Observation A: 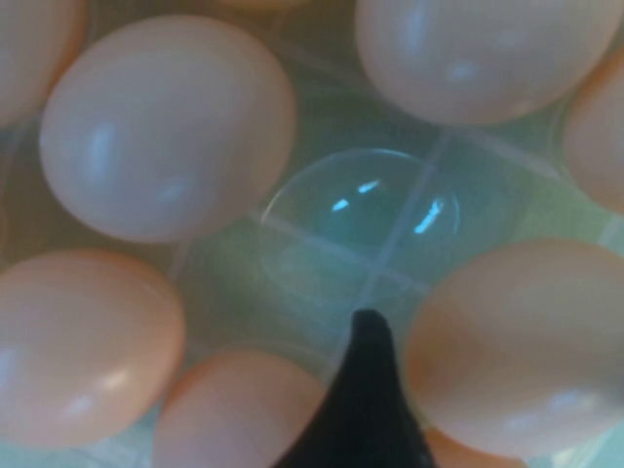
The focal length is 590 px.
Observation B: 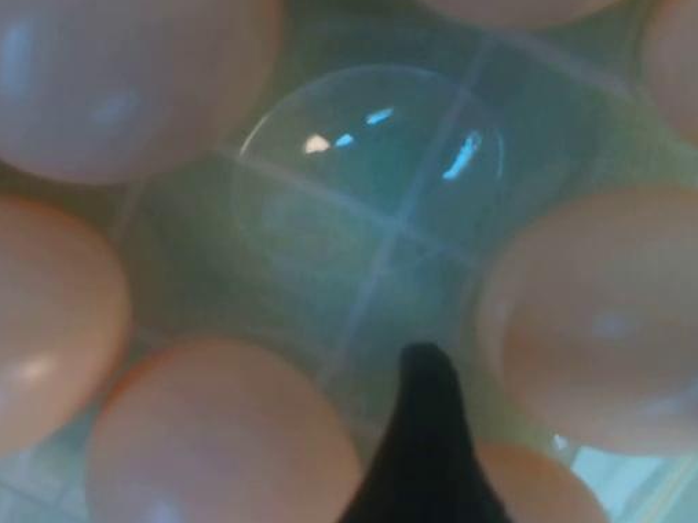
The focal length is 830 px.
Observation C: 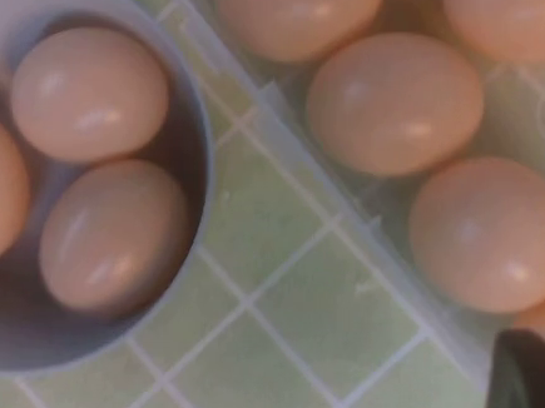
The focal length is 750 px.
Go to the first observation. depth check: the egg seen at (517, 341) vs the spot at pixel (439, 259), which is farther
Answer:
the spot at pixel (439, 259)
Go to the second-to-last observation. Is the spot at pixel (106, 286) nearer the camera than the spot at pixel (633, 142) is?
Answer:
yes
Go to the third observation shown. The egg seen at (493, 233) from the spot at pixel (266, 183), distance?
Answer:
~0.087 meters
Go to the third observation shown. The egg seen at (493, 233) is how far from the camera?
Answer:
~0.215 meters
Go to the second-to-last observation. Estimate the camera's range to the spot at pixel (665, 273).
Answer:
~0.126 meters
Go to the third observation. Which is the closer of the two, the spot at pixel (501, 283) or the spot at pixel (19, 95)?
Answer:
the spot at pixel (501, 283)
